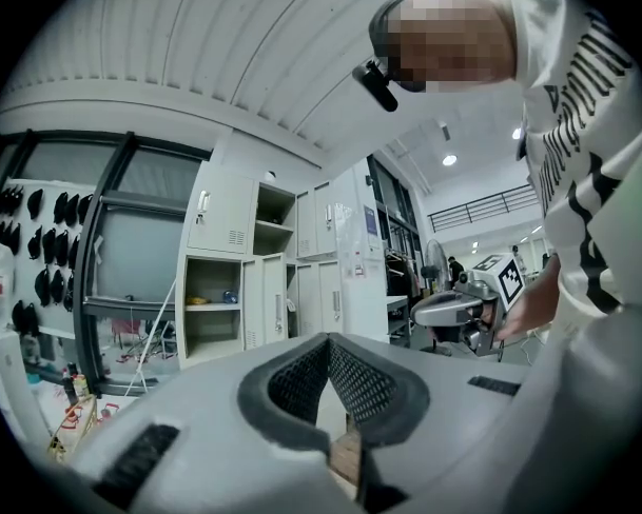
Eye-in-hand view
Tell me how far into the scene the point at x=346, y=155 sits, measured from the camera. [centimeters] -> about 155.9 cm
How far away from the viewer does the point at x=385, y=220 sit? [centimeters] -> about 333.4 cm
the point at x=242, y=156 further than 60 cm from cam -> yes
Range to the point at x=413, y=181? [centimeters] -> about 503.6 cm
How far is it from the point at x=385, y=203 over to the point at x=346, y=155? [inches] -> about 97.4 in
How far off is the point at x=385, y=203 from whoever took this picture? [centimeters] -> about 364.8 cm
